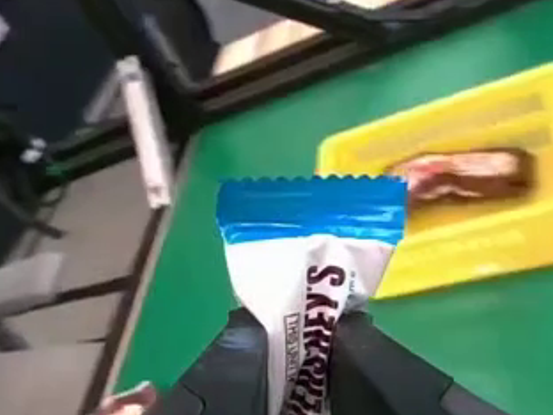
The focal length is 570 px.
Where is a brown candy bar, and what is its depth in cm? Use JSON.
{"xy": [486, 174], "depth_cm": 33.5}
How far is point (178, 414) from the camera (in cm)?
6.5
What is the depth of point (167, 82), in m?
0.578
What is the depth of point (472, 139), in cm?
36.6
